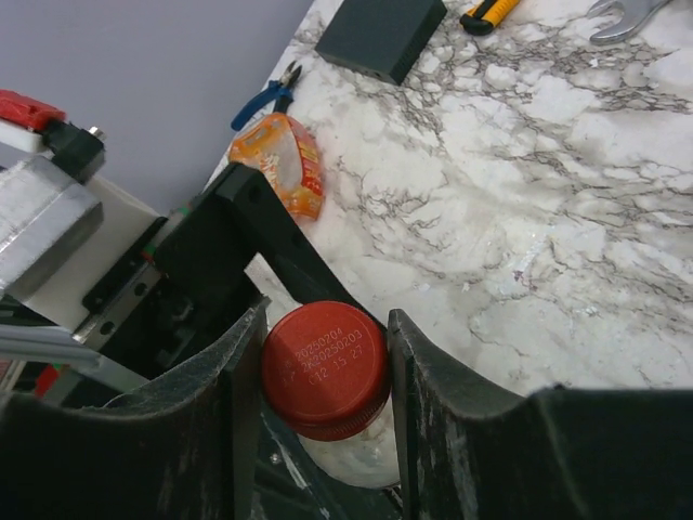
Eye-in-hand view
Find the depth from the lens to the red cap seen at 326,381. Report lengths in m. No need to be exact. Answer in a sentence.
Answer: The depth of the red cap seen at 326,381 is 0.12 meters.
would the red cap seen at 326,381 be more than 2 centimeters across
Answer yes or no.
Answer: Yes.
